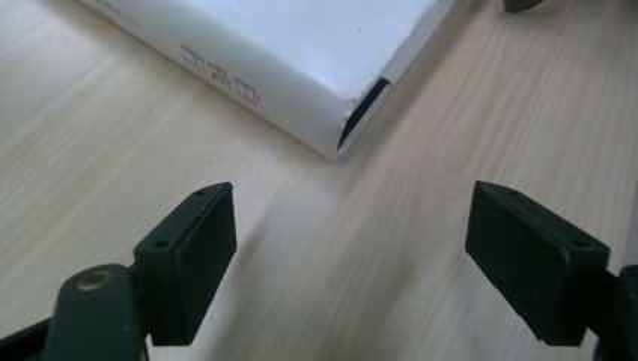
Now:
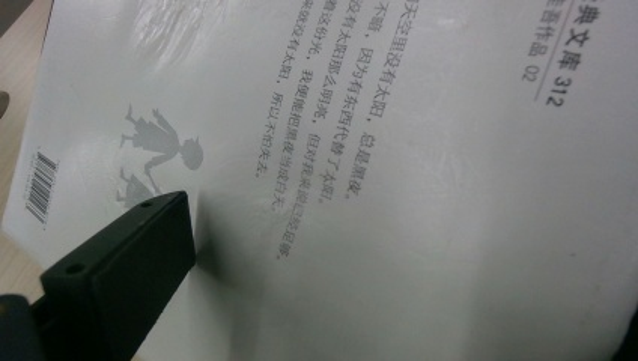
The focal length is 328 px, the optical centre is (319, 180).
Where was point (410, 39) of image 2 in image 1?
out of view
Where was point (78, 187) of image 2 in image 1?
out of view
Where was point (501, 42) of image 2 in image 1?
out of view
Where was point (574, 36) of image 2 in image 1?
out of view
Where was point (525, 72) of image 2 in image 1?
out of view
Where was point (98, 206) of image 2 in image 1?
out of view
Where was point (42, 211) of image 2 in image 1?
out of view
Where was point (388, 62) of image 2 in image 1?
out of view
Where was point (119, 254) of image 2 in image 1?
on the gripper
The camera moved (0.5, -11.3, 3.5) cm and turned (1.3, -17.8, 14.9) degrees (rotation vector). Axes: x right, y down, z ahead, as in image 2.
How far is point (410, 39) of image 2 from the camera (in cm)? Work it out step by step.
In image 1: out of view, so can't triangulate
Depth by eye ≈ 7.1 cm
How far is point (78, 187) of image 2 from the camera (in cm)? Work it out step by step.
In image 1: out of view, so can't triangulate
Depth by eye ≈ 11.1 cm
